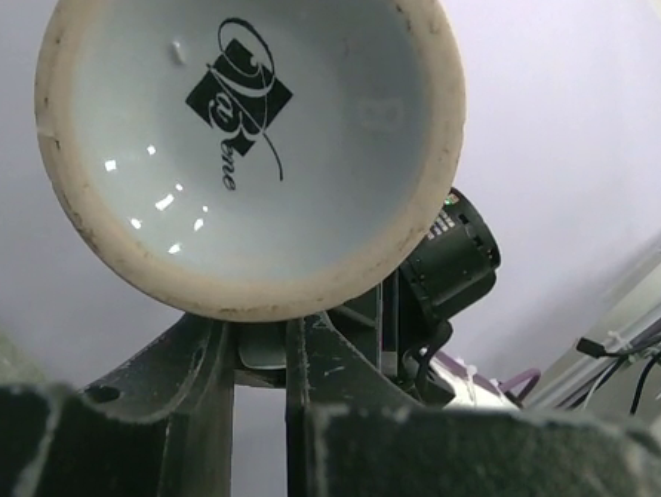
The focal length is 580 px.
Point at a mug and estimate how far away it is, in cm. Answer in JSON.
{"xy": [251, 71], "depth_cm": 9.9}
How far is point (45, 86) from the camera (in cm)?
9.3
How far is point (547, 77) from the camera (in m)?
0.729
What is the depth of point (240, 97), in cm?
10.0
